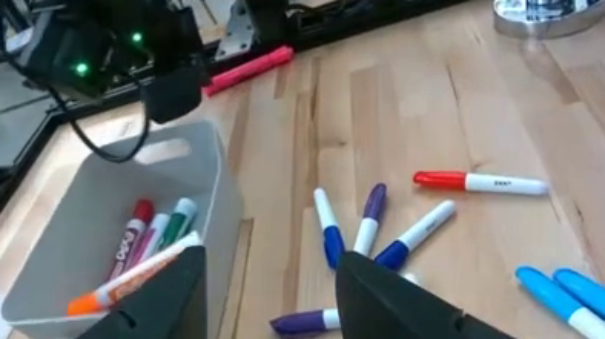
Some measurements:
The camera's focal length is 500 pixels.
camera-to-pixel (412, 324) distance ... 2.9 in
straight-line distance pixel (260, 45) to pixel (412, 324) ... 23.5 in
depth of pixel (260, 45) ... 25.2 in
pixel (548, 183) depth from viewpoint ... 14.3 in
